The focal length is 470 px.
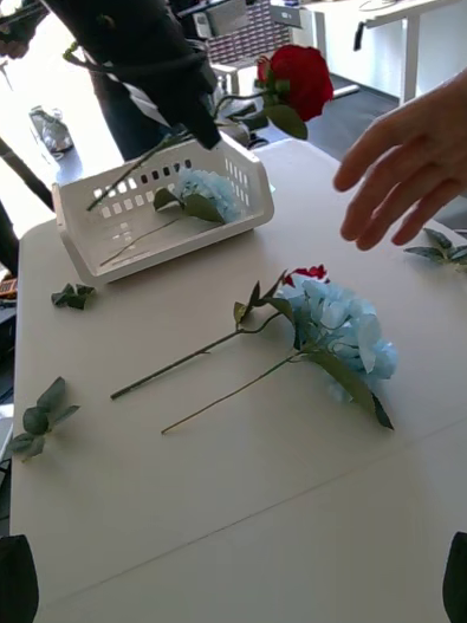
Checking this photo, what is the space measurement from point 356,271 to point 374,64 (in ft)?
10.788

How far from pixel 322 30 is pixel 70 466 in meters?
3.749

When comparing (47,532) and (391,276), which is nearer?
(47,532)

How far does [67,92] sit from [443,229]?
4.189 metres

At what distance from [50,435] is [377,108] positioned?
11.075ft

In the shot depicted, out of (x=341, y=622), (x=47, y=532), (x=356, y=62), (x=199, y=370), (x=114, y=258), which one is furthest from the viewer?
(x=356, y=62)

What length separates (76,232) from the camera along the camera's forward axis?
898mm

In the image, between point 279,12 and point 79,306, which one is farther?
point 279,12

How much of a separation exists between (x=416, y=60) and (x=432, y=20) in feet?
1.302

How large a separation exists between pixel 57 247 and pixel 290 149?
1.955ft

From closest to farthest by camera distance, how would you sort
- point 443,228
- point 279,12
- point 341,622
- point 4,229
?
point 341,622, point 443,228, point 4,229, point 279,12

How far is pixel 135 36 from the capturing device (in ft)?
1.275

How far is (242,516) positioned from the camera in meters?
0.462

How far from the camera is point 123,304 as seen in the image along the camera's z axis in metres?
0.779

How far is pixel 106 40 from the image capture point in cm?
39.1

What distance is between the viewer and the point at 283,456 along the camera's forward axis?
503mm

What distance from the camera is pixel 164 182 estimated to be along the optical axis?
100.3 centimetres

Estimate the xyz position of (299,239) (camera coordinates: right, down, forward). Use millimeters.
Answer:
(117, -128, 827)

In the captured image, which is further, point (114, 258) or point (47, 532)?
point (114, 258)

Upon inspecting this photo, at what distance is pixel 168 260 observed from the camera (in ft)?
2.800

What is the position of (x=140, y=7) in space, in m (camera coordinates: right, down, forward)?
(-0.076, -0.248, 0.379)

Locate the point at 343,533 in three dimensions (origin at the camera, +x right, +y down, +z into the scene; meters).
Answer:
(0.103, 0.208, 0.430)

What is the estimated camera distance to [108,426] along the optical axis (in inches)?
22.97
